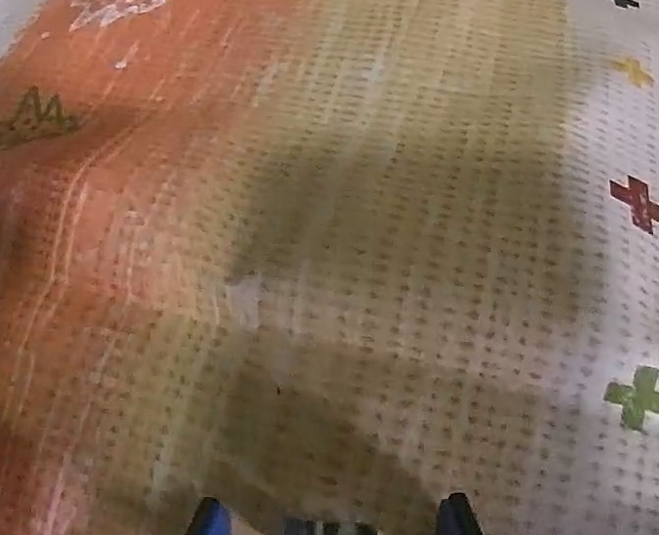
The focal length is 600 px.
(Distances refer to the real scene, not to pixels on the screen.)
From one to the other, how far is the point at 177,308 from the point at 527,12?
15.7 centimetres

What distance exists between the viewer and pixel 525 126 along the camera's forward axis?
164 millimetres

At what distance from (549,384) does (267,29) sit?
0.472 feet

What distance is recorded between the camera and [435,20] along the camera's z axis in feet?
0.629

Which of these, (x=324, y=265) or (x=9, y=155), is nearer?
(x=324, y=265)

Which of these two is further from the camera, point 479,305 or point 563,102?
point 563,102

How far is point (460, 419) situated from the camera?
12.3 centimetres

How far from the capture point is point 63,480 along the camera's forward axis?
0.123m

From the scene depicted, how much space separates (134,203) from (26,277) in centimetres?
3.6

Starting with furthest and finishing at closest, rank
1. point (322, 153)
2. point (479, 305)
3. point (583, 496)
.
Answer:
1. point (322, 153)
2. point (479, 305)
3. point (583, 496)

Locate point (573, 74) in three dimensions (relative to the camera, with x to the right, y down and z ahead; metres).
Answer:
(0.077, -0.065, 0.176)

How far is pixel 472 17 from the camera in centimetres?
19.2

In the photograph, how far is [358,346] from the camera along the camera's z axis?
0.438 ft

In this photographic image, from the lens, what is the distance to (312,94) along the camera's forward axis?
0.175 meters

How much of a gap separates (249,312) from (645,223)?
10.6 centimetres

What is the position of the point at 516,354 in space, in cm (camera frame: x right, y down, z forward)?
(4.2, 1.9, 12.8)

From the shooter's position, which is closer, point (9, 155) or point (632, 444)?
point (632, 444)

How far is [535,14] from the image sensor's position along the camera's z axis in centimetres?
19.4

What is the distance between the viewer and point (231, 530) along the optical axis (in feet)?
0.381

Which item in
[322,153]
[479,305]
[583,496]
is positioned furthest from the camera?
[322,153]

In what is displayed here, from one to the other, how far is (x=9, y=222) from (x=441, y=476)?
134 mm

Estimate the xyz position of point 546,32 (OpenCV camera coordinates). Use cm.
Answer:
(7.3, -8.4, 18.8)

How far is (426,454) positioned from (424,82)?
4.35 inches
